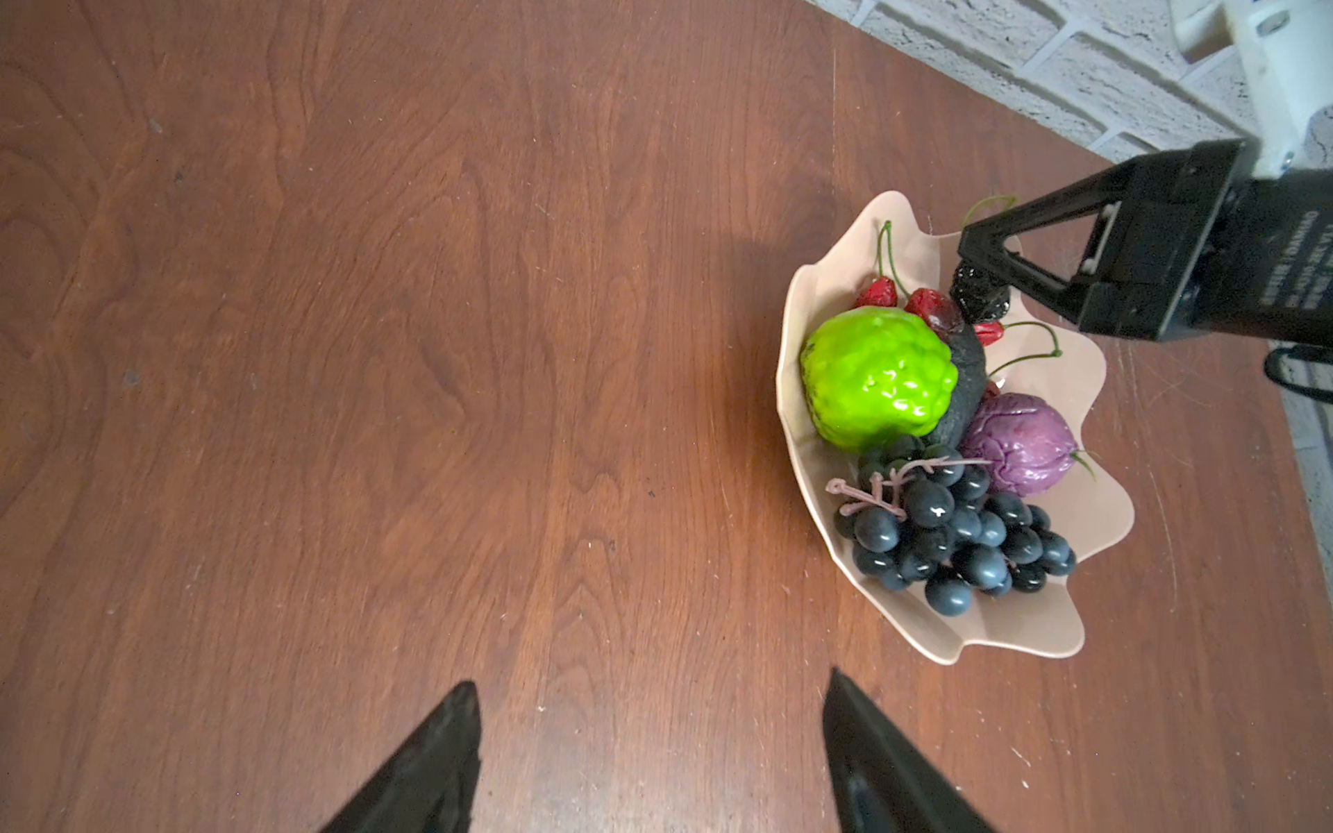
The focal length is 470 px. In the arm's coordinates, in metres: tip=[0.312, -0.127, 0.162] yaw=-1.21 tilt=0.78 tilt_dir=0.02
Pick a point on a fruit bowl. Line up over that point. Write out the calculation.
Fruit bowl: pixel (1045, 634)
Spot straight below the gripper: (556, 621)
Offset right in the image ~ 0.251 m
Offset up in the image ~ -0.010 m
Image right, in the arm's axes = (cos(yaw), sin(yaw)) = (cos(-1.21), sin(-1.21)) = (0.353, -0.936)
Image up, in the arm's axes = (-sin(yaw), cos(yaw)) = (0.936, 0.353)
Move = offset right * image right + offset up * image up = 0.251 * (0.353, -0.936) + (-0.010) * (0.936, 0.353) = (0.079, -0.238) m
New position = tip + move = (0.312, -0.127) + (0.079, -0.238) = (0.391, -0.365) m
Length of the move = sqrt(0.079**2 + (-0.238)**2) = 0.251 m
Lined up to begin with (within 0.02 m)? 0.251 >= 0.02, so no
